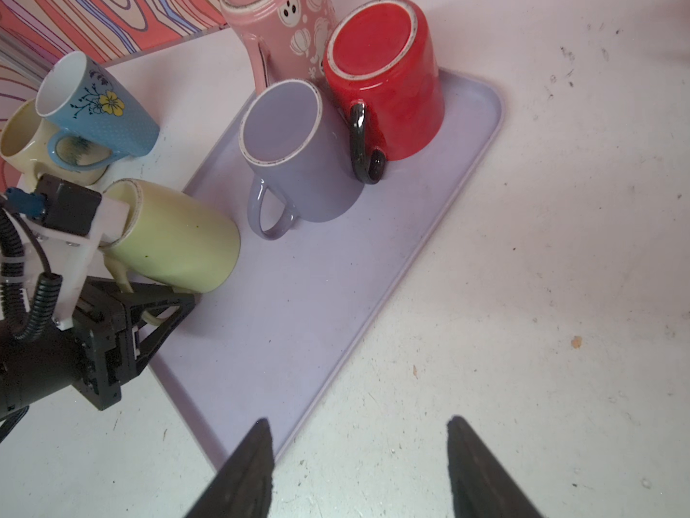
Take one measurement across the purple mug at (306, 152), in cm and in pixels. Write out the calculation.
True span ≈ 7.7 cm
Edges: (251, 167), (348, 141)
Apparent span = √((348 - 251)² + (167 - 141)²) = 100 px
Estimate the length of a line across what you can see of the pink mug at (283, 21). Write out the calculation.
True span ≈ 8.5 cm
Edges: (234, 29), (334, 14)
Apparent span = √((334 - 234)² + (29 - 14)²) = 101 px
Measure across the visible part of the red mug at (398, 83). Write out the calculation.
True span ≈ 8.0 cm
Edges: (337, 102), (438, 72)
Apparent span = √((438 - 337)² + (102 - 72)²) = 105 px
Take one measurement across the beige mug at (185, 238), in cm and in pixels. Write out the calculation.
True span ≈ 10.1 cm
Edges: (122, 235), (239, 241)
Apparent span = √((239 - 122)² + (241 - 235)²) = 117 px
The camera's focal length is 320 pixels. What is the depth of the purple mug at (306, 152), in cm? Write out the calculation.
Depth = focal length · true span / apparent span = 320 · 7.7 / 100 = 24.6 cm
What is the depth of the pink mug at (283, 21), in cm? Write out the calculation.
Depth = focal length · true span / apparent span = 320 · 8.5 / 101 = 26.9 cm
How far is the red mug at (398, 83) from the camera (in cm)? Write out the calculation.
Depth = focal length · true span / apparent span = 320 · 8.0 / 105 = 24.4 cm
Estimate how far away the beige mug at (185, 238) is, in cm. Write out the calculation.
Depth = focal length · true span / apparent span = 320 · 10.1 / 117 = 27.6 cm
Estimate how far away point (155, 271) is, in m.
0.283
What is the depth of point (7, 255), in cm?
19.9
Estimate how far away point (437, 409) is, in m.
0.232
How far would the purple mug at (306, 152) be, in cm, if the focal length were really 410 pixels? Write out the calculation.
Depth = focal length · true span / apparent span = 410 · 7.7 / 100 = 31.6 cm
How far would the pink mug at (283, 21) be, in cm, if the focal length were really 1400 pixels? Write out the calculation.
Depth = focal length · true span / apparent span = 1400 · 8.5 / 101 = 117.8 cm
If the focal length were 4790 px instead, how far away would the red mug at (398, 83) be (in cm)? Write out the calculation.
Depth = focal length · true span / apparent span = 4790 · 8.0 / 105 = 365.0 cm
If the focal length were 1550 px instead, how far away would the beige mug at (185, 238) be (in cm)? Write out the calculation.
Depth = focal length · true span / apparent span = 1550 · 10.1 / 117 = 133.8 cm
